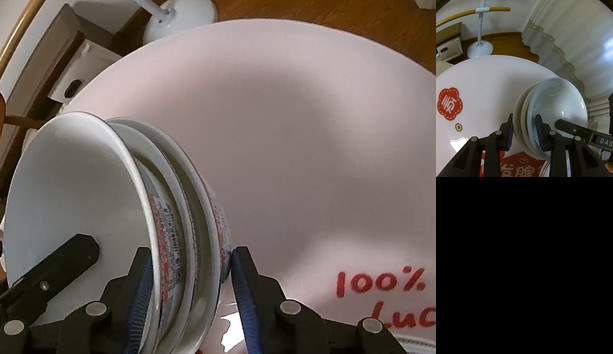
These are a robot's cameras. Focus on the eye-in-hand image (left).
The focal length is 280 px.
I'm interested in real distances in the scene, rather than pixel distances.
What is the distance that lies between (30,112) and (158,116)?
1.085 metres

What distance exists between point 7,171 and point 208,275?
4.723 ft

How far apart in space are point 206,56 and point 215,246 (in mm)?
130

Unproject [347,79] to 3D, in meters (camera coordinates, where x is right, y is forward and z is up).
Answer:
(0.070, 0.131, 0.052)

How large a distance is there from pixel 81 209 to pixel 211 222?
0.289 ft

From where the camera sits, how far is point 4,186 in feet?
3.803

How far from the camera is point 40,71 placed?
0.946 m

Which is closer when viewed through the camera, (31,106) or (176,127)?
(176,127)

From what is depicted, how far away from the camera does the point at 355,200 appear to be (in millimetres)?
126

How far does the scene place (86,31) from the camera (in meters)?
0.936

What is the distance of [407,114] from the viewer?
114 mm

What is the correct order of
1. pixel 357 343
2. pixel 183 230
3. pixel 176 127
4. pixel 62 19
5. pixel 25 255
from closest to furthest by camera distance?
1. pixel 357 343
2. pixel 183 230
3. pixel 25 255
4. pixel 176 127
5. pixel 62 19

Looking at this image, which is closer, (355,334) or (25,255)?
(355,334)

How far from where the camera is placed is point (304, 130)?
0.141m

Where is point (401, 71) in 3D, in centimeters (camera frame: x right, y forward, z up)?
(9.7, 11.5, 5.5)

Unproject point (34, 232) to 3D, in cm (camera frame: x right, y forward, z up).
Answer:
(-11.2, 14.2, -3.4)

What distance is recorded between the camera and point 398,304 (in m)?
0.112

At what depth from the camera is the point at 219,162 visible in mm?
168

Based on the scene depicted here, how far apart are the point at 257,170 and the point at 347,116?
58 millimetres

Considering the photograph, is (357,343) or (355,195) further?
(355,195)

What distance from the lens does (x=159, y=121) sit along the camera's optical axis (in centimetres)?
19.7

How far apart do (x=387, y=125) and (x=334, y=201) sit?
0.157 ft

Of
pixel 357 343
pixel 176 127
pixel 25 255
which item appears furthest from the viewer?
pixel 176 127
